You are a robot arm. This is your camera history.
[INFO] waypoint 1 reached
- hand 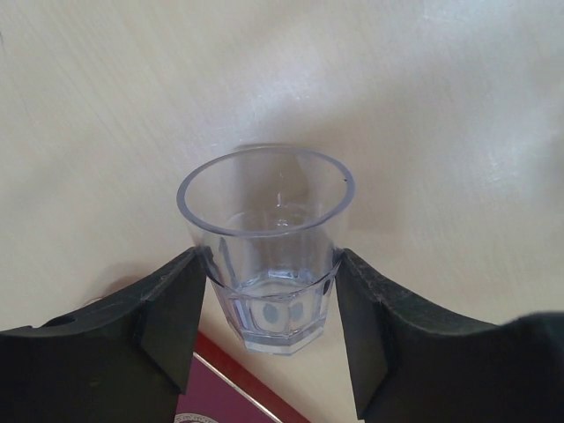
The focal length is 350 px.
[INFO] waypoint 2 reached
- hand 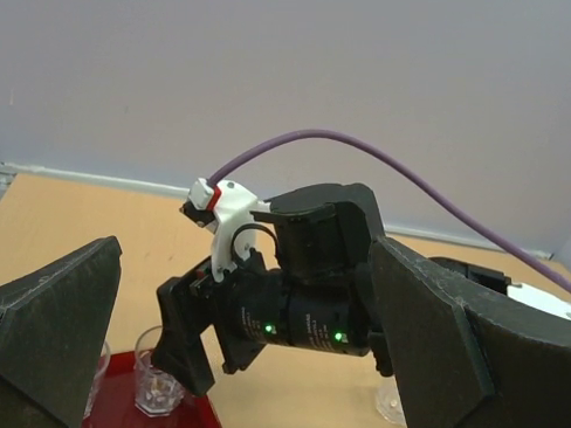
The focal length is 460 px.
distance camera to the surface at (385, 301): 13.9 centimeters
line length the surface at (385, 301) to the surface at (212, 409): 37.3 centimeters
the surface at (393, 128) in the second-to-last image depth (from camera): 13.8 centimeters
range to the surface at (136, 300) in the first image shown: 8.8 centimeters
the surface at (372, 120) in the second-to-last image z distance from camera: 13.8 centimeters
